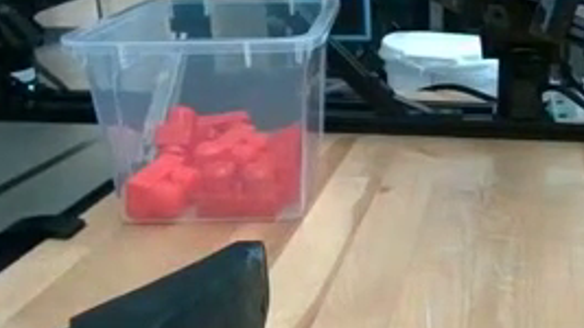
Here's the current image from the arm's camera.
I'd like the distance from the camera to the surface at x=232, y=138.

Approx. 554 mm.

I'd like the distance from the camera to the surface at x=499, y=324.

Approx. 413 mm.

I'd like the distance from the camera to the surface at x=355, y=265.

Approx. 499 mm.

I'd like the distance from the camera to the surface at x=403, y=62.

Approx. 2444 mm.

I'd like the distance from the camera to the surface at x=418, y=184.

Approx. 633 mm.

I'd like the distance from the camera to the surface at x=547, y=280.

Approx. 452 mm.

